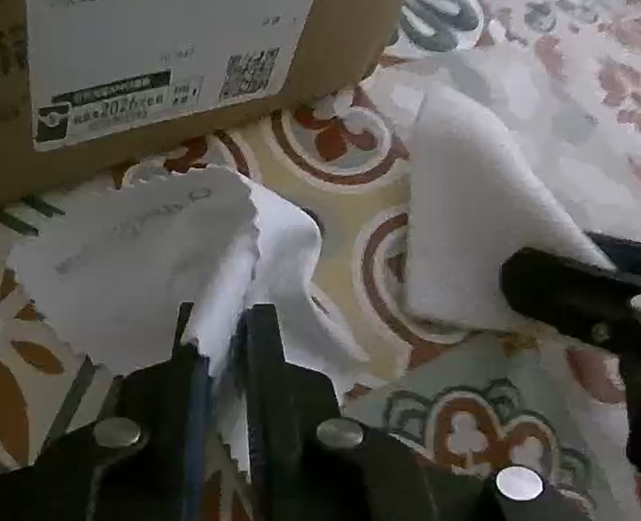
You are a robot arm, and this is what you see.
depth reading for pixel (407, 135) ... 19.0cm
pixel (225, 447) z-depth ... 13.1cm
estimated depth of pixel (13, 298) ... 13.4cm
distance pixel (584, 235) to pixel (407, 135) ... 7.0cm
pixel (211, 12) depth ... 12.4cm
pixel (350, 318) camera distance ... 15.4cm
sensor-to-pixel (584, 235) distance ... 14.8cm
